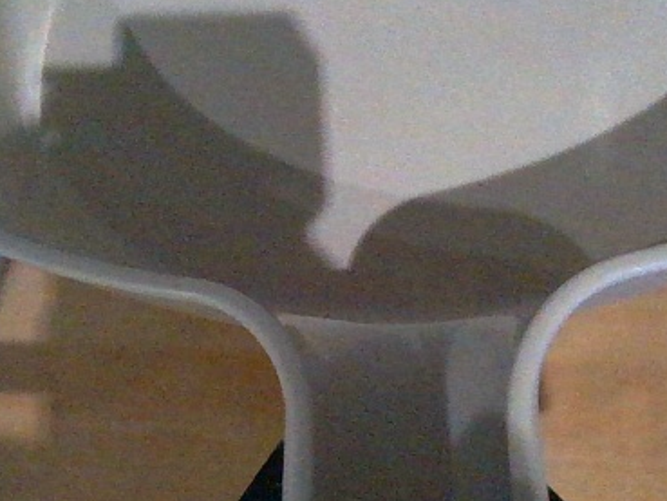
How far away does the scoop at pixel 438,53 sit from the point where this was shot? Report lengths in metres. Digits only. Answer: 0.176
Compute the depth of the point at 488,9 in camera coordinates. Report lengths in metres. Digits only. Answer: 0.177
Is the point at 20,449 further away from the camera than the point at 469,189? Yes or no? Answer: yes
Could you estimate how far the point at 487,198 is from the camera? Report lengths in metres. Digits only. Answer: 0.165
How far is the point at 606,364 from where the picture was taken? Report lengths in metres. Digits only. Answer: 0.215
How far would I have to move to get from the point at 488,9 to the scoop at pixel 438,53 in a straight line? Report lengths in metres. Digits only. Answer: 0.016
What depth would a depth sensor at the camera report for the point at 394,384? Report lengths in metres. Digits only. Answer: 0.090
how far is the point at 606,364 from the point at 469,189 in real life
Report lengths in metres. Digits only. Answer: 0.085
